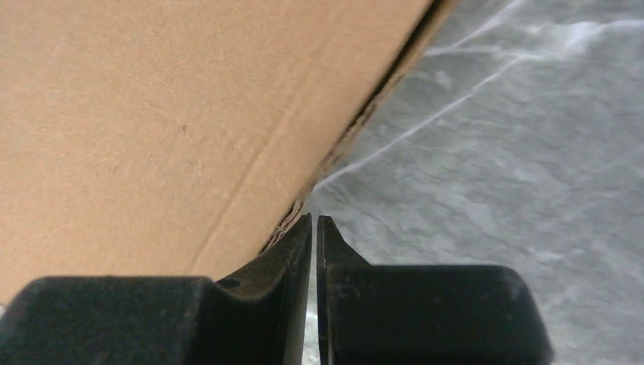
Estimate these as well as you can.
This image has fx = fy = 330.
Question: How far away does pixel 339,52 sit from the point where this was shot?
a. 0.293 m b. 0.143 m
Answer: b. 0.143 m

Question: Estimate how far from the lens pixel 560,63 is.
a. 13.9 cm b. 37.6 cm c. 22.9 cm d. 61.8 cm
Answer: a. 13.9 cm

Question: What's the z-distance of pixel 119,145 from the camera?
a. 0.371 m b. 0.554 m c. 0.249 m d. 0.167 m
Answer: d. 0.167 m

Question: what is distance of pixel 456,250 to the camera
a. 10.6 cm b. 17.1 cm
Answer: b. 17.1 cm

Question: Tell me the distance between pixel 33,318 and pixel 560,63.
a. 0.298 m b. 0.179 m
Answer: b. 0.179 m

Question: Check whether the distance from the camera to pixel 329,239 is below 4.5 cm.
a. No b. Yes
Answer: a. No

